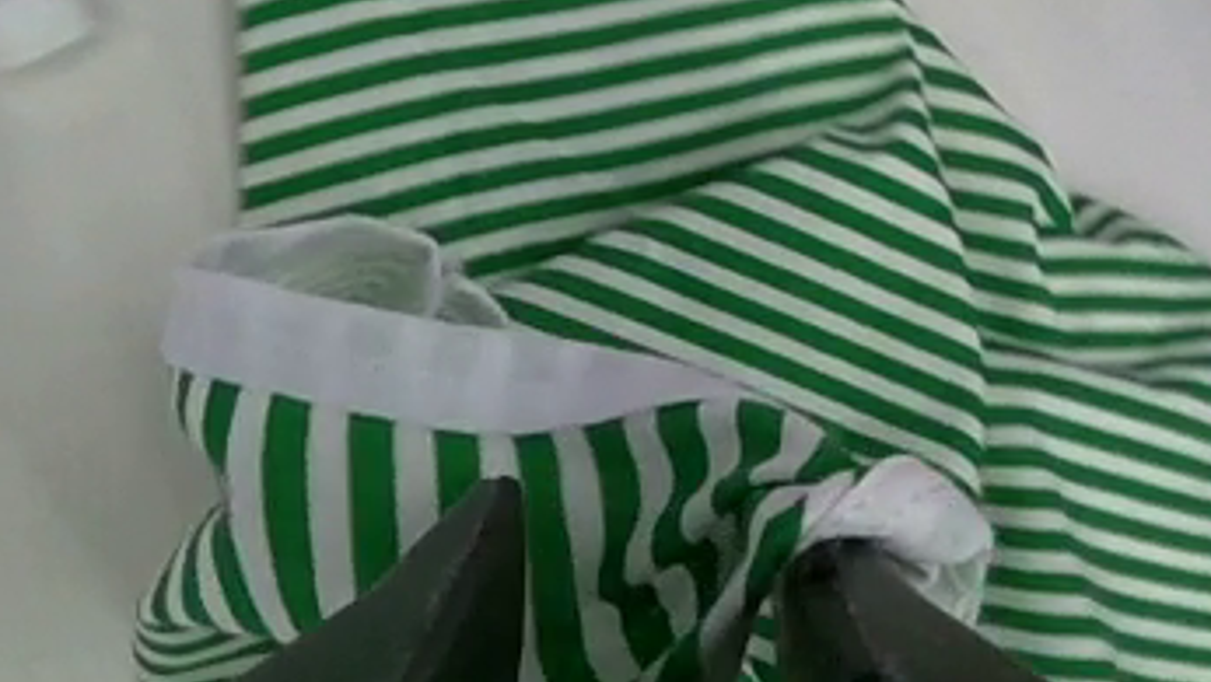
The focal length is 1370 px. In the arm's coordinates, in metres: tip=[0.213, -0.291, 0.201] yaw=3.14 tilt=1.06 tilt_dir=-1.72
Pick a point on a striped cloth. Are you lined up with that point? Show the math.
Striped cloth: pixel (635, 218)
Going straight down, the gripper lands at: (635, 532)
Offset right in the image ≈ 0.034 m
Offset up in the image ≈ 0.079 m
Image right, in the arm's axes = (cos(yaw), sin(yaw)) = (cos(3.14), sin(3.14)) = (-1.000, 0.002)
Image up, in the arm's axes = (-sin(yaw), cos(yaw)) = (-0.002, -1.000)
Move = offset right × image right + offset up × image up = 0.034 × (-1.000, 0.002) + 0.079 × (-0.002, -1.000) = (-0.034, -0.079) m
Goal = tip + move = (0.213, -0.291) + (-0.034, -0.079) = (0.179, -0.370) m
Length of the move = √((-0.034)² + (-0.079)²) = 0.086 m
Lined up (within 0.02 m)? 0.086 ≥ 0.02, so no
